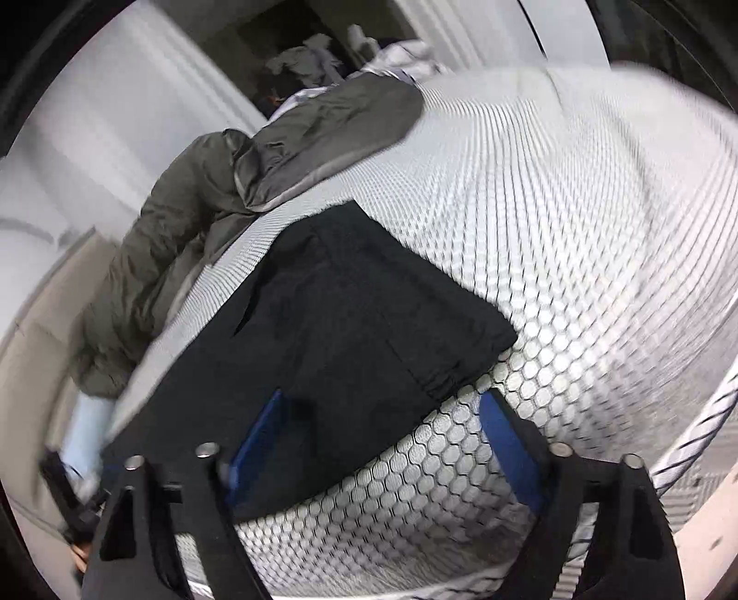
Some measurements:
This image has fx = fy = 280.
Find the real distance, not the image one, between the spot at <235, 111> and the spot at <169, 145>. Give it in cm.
50.3 cm
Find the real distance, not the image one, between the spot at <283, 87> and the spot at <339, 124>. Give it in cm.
271.0 cm
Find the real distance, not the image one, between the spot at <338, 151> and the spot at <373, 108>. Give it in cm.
17.2 cm
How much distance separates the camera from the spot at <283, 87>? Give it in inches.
Maybe 84.8 in.
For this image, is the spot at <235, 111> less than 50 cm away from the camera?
Nope
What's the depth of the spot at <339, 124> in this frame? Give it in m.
The camera is 0.552 m from the spot at <339, 124>.
